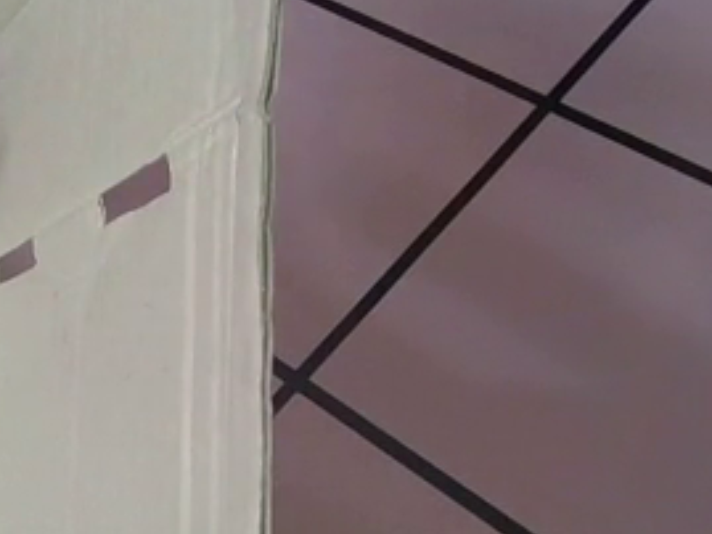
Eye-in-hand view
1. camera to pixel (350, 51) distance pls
0.305m
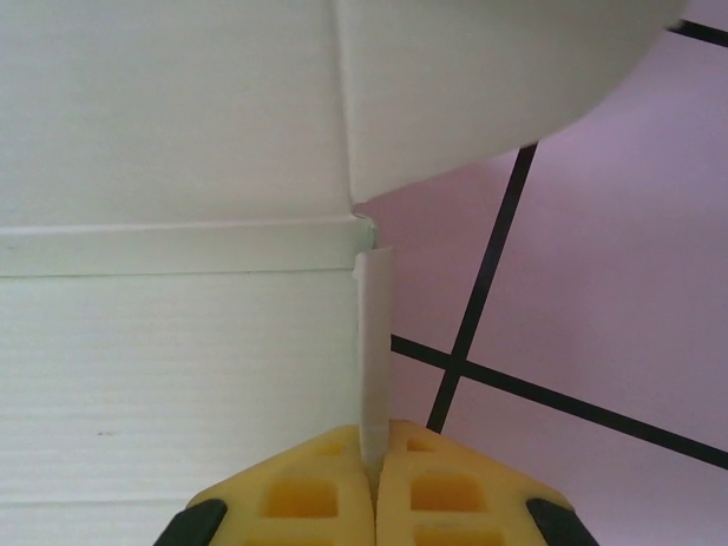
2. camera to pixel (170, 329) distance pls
0.118m
